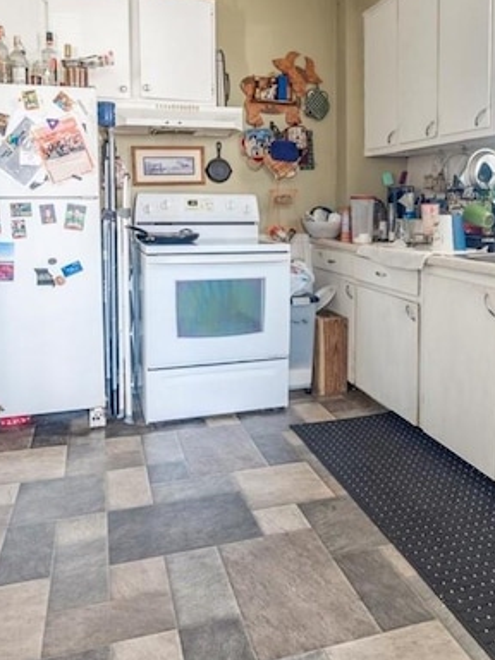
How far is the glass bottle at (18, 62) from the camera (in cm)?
264.6
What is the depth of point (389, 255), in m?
2.579
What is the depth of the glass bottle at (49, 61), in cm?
275.0
